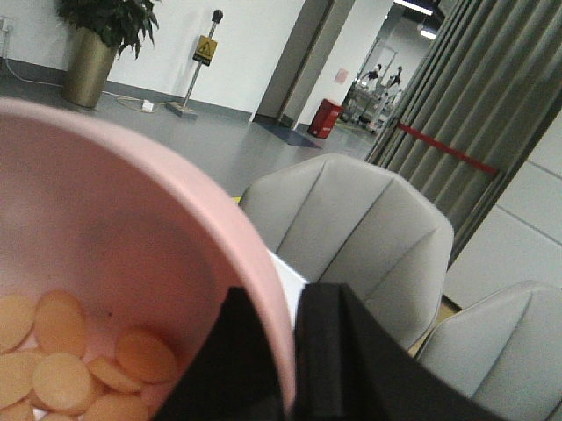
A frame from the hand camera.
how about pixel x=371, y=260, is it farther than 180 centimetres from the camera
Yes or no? No
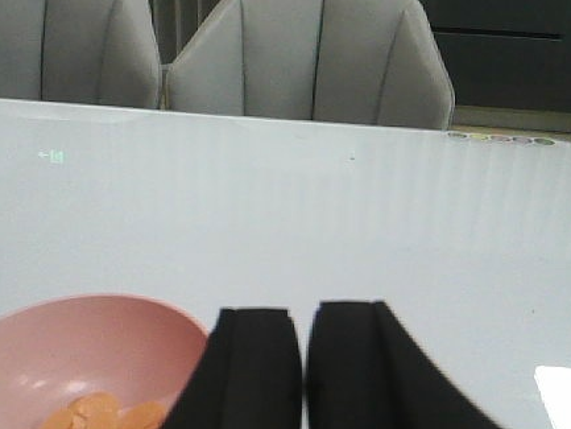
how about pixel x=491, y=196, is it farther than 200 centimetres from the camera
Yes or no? No
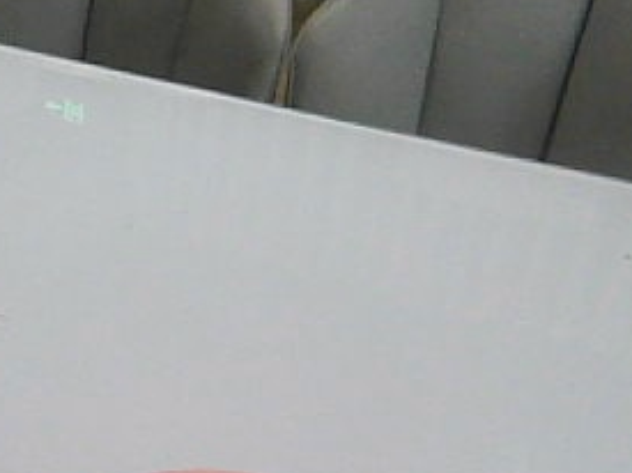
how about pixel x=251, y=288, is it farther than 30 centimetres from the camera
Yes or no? Yes
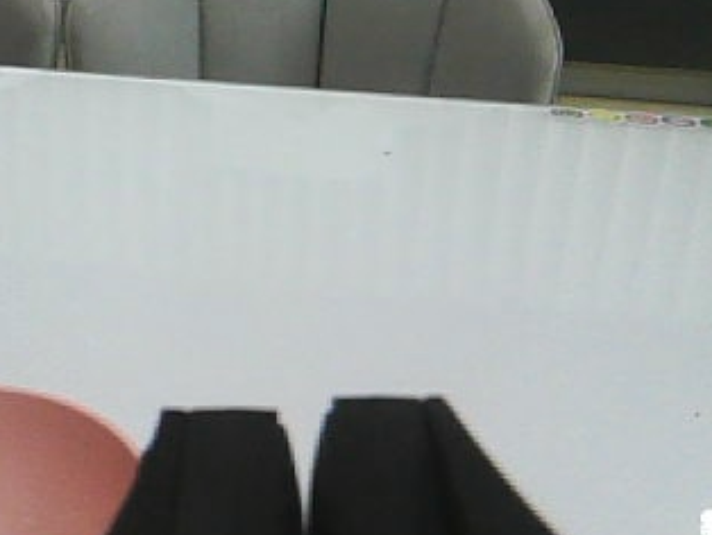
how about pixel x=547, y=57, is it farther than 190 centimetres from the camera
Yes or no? No
